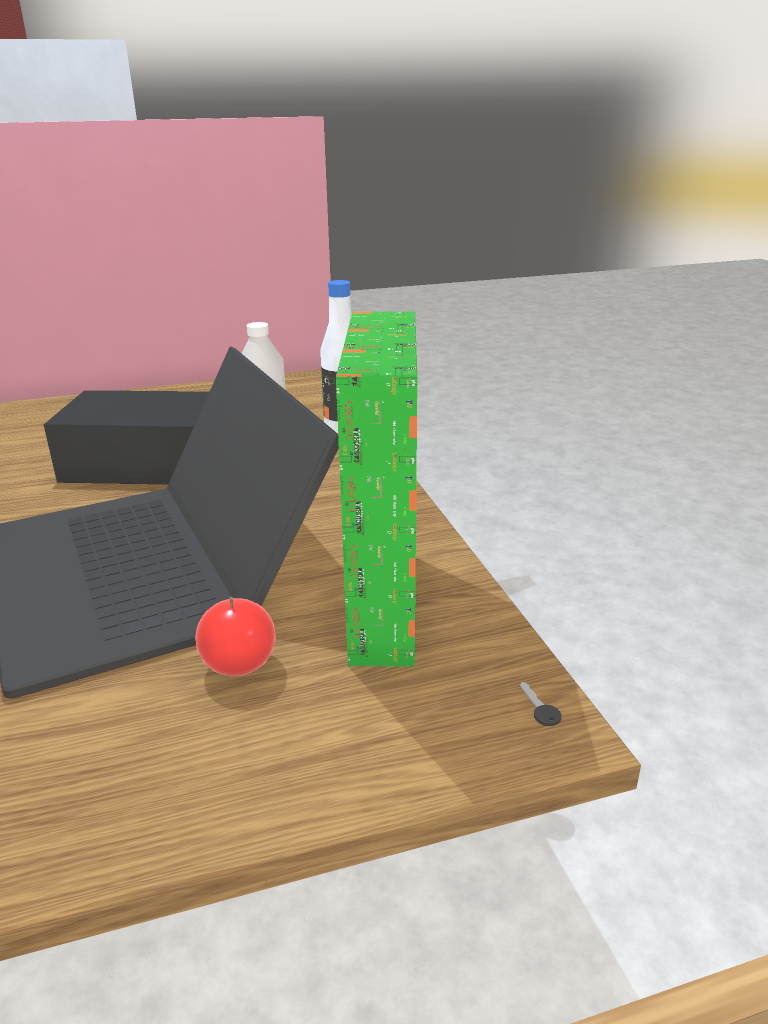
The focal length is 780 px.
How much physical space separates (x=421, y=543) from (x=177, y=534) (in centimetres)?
28.1

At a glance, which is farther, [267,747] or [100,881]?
[267,747]

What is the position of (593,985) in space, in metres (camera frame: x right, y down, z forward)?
(0.310, 0.700, 1.152)

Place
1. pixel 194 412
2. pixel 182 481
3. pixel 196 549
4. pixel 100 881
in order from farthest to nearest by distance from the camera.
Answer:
pixel 194 412 → pixel 182 481 → pixel 196 549 → pixel 100 881

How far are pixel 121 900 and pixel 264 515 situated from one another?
14.58 inches

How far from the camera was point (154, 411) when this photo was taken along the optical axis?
104.6 centimetres

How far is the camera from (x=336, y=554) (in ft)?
2.881

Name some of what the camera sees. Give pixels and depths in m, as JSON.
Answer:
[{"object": "key", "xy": [541, 709], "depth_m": 0.650}]

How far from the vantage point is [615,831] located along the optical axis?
1.391 meters

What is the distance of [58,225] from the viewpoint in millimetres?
1236

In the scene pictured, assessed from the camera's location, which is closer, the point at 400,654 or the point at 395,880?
the point at 400,654

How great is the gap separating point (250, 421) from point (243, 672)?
30.2 centimetres

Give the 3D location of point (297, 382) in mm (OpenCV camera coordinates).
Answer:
(-156, -233, 1405)

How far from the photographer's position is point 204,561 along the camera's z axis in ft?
2.773

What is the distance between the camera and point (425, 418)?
3170 millimetres

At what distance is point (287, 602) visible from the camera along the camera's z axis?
0.796m

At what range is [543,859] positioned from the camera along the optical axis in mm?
1342

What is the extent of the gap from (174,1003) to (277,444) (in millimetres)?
879
